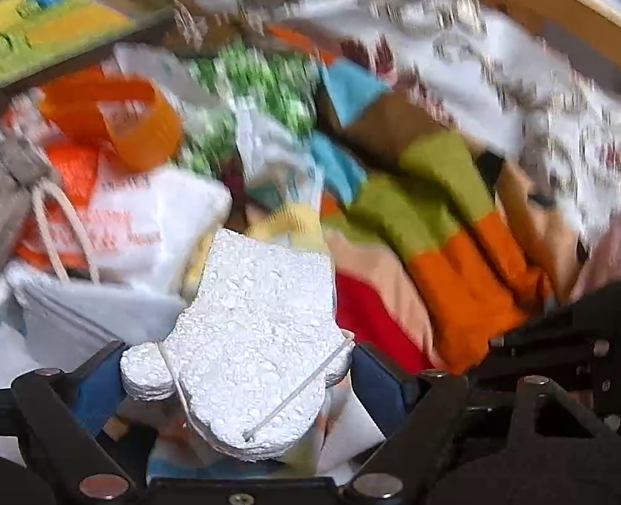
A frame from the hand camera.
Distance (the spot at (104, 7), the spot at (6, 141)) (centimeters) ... 36.0
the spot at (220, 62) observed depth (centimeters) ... 38.3
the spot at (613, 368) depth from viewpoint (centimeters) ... 13.3
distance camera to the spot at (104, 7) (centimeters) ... 48.2
